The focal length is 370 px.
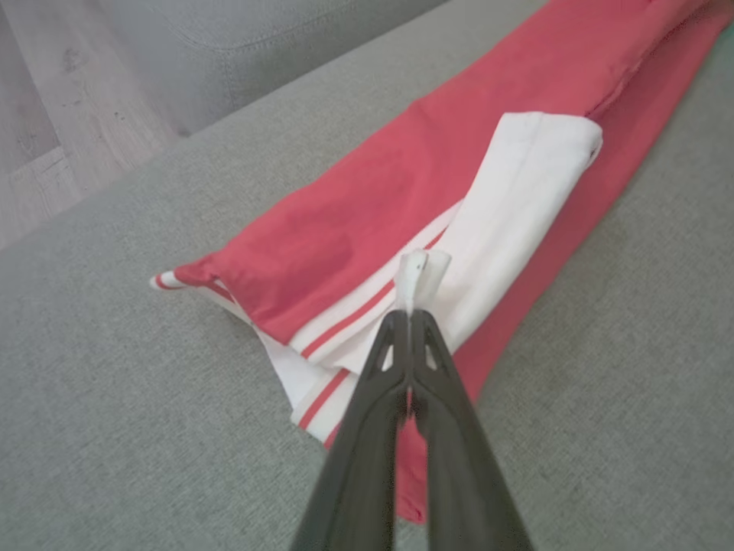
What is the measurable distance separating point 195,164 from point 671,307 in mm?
299

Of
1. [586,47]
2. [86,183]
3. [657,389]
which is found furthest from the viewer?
[86,183]

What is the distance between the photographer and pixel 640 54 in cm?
20.9

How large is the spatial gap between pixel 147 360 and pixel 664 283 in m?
0.257

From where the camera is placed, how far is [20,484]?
0.564 ft

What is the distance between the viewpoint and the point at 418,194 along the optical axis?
0.182m

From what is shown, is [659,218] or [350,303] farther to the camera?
[659,218]

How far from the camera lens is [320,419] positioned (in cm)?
14.5

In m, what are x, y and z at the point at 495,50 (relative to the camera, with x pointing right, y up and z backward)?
(0.083, 0.147, -0.239)

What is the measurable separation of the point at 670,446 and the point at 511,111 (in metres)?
0.182

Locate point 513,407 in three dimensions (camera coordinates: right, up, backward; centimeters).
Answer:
(6.2, -5.6, -15.1)

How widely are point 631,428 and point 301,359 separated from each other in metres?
0.142

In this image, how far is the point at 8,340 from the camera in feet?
0.710

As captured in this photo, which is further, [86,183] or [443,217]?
[86,183]

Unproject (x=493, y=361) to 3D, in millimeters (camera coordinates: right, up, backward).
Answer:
(54, -37, -155)

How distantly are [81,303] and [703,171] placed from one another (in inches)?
14.18

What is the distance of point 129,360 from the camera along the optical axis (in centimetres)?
19.3

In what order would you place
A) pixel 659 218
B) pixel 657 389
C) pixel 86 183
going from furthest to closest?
pixel 86 183
pixel 659 218
pixel 657 389

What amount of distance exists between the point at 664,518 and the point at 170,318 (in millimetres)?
239

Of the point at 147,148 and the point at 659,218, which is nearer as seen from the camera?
the point at 659,218

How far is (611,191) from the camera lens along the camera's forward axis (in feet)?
0.624

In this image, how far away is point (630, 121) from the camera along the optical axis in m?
0.207

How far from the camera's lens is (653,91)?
21.6 centimetres
